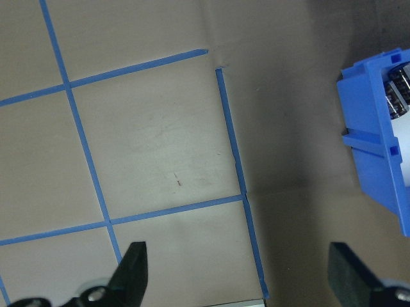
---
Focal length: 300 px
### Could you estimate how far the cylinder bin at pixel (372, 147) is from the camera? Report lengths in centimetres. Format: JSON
{"estimate_cm": 36.5}

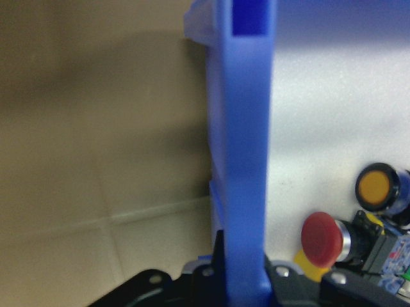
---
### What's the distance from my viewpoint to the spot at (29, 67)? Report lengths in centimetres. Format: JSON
{"estimate_cm": 21.4}

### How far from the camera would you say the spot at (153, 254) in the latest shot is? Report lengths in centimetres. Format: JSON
{"estimate_cm": 29.3}

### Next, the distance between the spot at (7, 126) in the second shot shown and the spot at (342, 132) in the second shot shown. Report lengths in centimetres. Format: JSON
{"estimate_cm": 29.2}

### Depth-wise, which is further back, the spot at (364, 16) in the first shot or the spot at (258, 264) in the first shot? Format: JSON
{"estimate": "spot at (258, 264) in the first shot"}

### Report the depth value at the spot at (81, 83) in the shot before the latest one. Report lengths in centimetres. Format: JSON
{"estimate_cm": 47.5}

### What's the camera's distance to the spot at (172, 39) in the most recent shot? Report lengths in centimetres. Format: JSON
{"estimate_cm": 22.9}

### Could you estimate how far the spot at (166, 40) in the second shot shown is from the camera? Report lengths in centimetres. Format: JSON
{"estimate_cm": 22.8}

